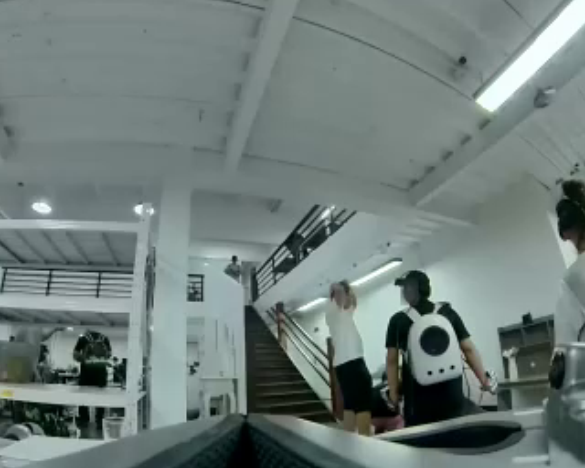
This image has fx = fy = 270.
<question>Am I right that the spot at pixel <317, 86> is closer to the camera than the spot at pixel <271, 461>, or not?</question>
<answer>no</answer>
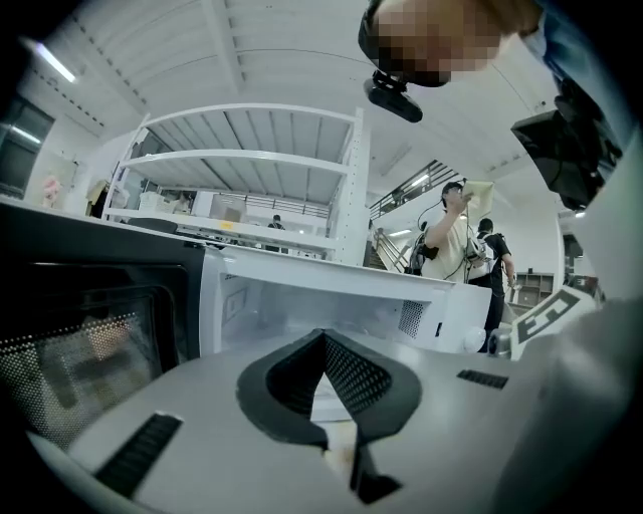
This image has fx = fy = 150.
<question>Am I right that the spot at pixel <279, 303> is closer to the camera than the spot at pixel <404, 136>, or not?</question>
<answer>yes</answer>
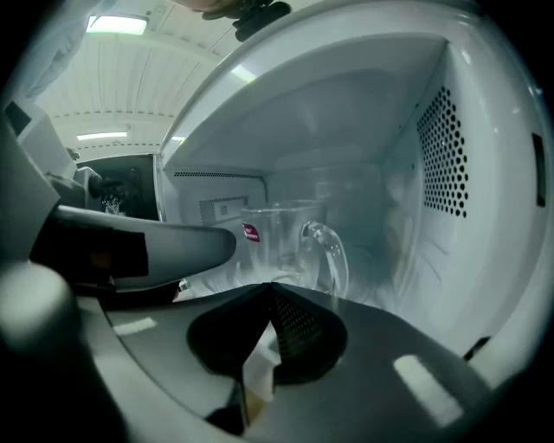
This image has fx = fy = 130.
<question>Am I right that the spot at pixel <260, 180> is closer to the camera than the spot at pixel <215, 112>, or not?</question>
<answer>no</answer>
